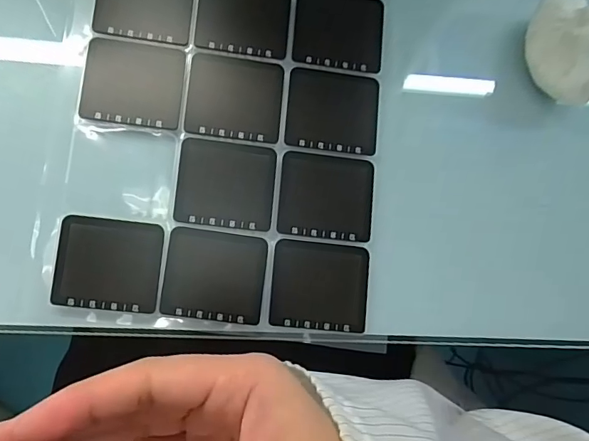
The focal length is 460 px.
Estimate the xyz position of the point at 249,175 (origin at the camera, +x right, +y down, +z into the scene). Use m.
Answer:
(-0.027, -0.026, 0.267)

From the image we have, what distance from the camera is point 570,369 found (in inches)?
26.07

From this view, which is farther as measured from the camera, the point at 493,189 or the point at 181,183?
the point at 493,189

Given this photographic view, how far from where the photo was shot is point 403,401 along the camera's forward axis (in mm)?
220

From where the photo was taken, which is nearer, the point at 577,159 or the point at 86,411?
the point at 86,411

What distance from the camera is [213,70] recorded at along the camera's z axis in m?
0.273

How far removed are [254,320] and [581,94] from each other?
9.61 inches

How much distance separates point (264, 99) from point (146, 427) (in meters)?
0.191

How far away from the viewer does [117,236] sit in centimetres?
24.6

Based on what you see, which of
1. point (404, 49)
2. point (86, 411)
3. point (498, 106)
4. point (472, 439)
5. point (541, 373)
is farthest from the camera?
point (541, 373)

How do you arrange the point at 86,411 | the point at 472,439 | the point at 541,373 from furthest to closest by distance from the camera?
the point at 541,373 → the point at 472,439 → the point at 86,411

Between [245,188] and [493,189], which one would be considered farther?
[493,189]

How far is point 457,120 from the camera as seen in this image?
571mm

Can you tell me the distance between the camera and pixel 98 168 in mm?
251

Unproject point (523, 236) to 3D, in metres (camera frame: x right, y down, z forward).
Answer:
(0.243, 0.019, 0.525)

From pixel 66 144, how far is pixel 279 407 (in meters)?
0.186

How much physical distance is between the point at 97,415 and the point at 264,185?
0.157 meters

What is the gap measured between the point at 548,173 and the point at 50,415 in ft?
1.647

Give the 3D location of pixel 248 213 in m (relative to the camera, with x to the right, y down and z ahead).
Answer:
(-0.028, -0.004, 0.264)

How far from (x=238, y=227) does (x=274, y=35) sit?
0.398 ft

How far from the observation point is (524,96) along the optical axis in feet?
1.670

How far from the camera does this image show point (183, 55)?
27.2 centimetres

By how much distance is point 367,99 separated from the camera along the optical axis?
0.291 meters
